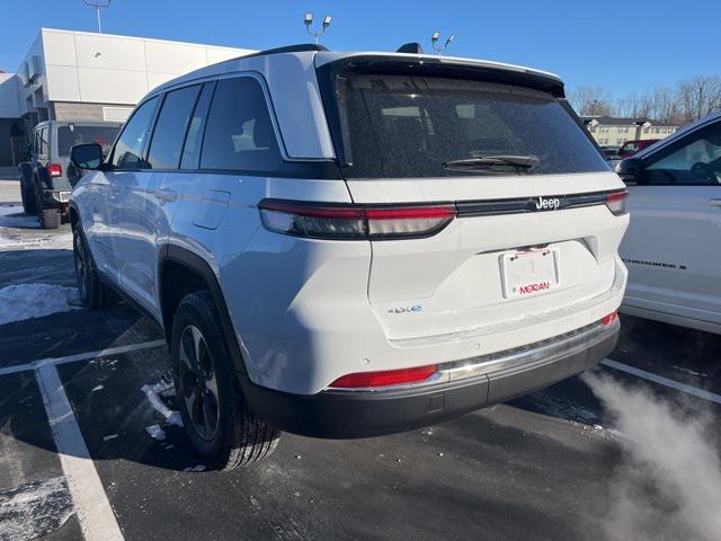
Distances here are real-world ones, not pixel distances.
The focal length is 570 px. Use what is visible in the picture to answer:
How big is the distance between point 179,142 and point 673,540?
308 cm

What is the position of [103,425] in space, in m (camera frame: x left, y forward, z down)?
(1.50, 3.31, 0.90)

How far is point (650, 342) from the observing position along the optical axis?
4.70 metres

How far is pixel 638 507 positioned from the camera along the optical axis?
2.58m

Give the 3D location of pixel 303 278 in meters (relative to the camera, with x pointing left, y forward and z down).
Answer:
(0.20, 1.99, 0.03)

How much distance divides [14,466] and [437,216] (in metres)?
2.54

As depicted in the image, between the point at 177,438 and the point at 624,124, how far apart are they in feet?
280

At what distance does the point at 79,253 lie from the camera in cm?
563

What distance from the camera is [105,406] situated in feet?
11.6

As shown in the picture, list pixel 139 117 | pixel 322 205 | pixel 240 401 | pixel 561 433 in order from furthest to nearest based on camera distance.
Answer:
pixel 139 117
pixel 561 433
pixel 240 401
pixel 322 205

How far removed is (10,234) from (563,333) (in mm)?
11338

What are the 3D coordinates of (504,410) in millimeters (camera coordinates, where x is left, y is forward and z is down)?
(-885, 3496, 864)

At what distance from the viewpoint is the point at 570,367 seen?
261cm

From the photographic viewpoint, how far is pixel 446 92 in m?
2.43

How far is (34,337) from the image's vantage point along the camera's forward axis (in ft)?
16.0

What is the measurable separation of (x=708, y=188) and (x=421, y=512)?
303cm

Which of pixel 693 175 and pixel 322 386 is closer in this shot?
pixel 322 386

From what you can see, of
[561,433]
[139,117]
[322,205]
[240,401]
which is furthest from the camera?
[139,117]

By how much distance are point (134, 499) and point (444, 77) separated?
2.38 m

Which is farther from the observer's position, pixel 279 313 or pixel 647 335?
pixel 647 335

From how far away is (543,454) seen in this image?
3.03 metres

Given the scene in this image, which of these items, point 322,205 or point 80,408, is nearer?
point 322,205

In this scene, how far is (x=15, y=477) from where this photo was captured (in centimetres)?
283
